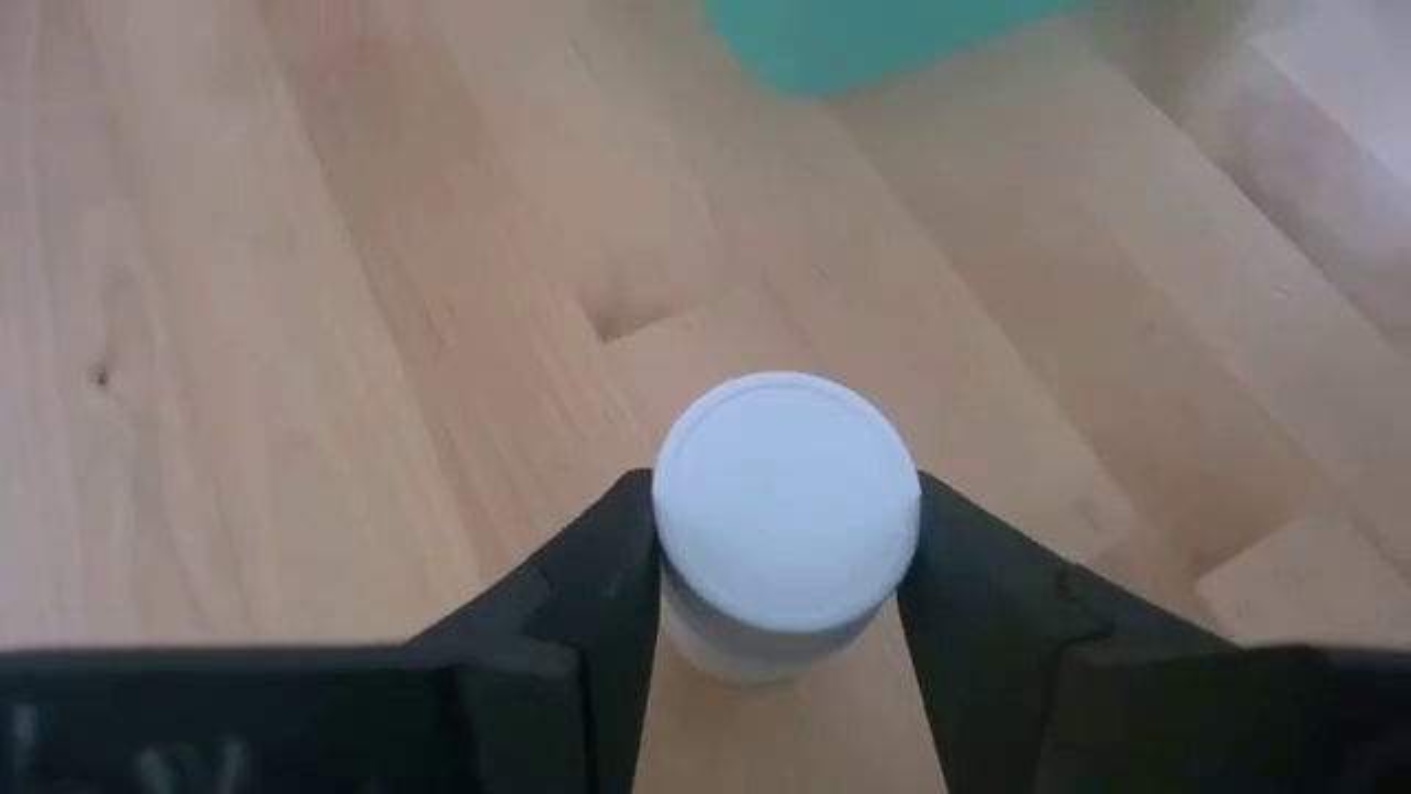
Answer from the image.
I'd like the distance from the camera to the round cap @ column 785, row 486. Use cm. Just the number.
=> 9.4
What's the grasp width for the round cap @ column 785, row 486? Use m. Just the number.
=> 0.034
